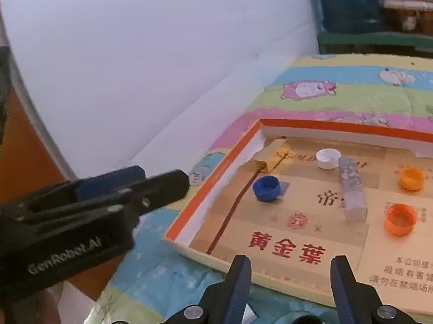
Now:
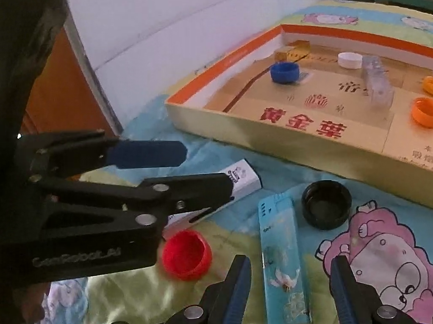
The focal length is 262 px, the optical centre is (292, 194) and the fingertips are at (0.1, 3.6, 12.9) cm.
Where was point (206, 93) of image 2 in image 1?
[199, 215]
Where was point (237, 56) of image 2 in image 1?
[222, 168]
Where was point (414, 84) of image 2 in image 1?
[390, 176]
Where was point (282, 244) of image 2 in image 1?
out of view
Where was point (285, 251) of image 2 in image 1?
out of view
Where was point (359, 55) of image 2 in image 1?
[336, 152]
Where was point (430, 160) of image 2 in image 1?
[400, 273]
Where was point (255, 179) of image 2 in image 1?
[251, 314]
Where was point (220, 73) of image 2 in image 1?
[209, 191]
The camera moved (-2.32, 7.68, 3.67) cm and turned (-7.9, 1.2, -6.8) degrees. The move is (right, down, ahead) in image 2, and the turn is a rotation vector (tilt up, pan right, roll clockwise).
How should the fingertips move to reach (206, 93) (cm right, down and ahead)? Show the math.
Same point in image 1: (199, 215)
Lens distortion: too large to triangulate
Depth ≈ 24.8 cm
Right of the camera ≈ -8.9 cm
Down from the camera ≈ -10.5 cm
Offset = (right, down, depth) − fingertips = (-8.9, -10.5, 24.8) − (0.1, 3.6, 12.9) = (-9.0, -14.1, 11.9) cm
If I closed now, would that point be between the fingertips? no
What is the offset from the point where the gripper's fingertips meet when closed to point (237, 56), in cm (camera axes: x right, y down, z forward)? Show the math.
Same point in image 1: (222, 168)
Lens distortion: too large to triangulate
Depth ≈ 26.8 cm
Right of the camera ≈ -6.4 cm
Down from the camera ≈ -16.0 cm
Offset = (right, down, depth) − fingertips = (-6.4, -16.0, 26.8) − (0.1, 3.6, 12.9) = (-6.5, -19.6, 13.9) cm
If I closed now, would that point be between the fingertips? no
